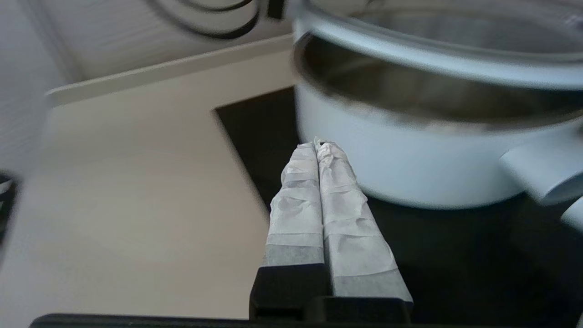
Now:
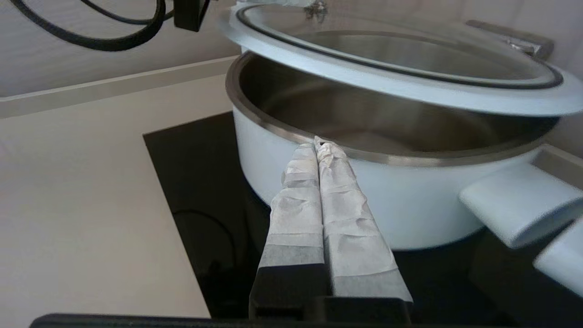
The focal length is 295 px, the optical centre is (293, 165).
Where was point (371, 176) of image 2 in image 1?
[419, 142]
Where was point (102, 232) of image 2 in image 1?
[191, 187]
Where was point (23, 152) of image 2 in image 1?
[119, 123]
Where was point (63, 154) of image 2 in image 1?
[150, 125]
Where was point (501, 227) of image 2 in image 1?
[536, 188]
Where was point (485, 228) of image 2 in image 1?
[524, 193]
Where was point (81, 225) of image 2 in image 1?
[173, 181]
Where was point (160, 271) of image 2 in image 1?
[240, 217]
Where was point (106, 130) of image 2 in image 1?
[180, 105]
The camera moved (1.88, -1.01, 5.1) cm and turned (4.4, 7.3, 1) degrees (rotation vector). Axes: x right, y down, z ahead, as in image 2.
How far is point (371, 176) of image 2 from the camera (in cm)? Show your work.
Match in image 1: (419, 142)
Lens distortion: small
Without the rotation = (419, 142) rotated by (-4.4, -7.3, -1) degrees = (376, 163)
Disparity in y = 163 − 176 = -13 px
Pixels from centre = 163 − 165 = -2 px
Depth = (focal length × move down − pixels from centre × move ahead) ÷ disparity = (295 × (-1.01) − (-2) × 5.1) ÷ (-13) = (-297.95 − (-10.2)) ÷ (-13) = -287.75 ÷ (-13) = 22.1 cm
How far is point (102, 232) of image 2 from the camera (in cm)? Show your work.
Match in image 1: (191, 187)
Lens distortion: small
Without the rotation = (191, 187) rotated by (-4.4, -7.3, -1) degrees = (146, 214)
Disparity in x = 146 − 102 = 44 px
Pixels from centre = 146 − 293 = -147 px
Depth = (focal length × move right − pixels from centre × move ahead) ÷ disparity = (295 × 1.88 − (-147) × 5.1) ÷ 44 = (554.6 − (-749.7)) ÷ 44 = 1304.3 ÷ 44 = 29.6 cm
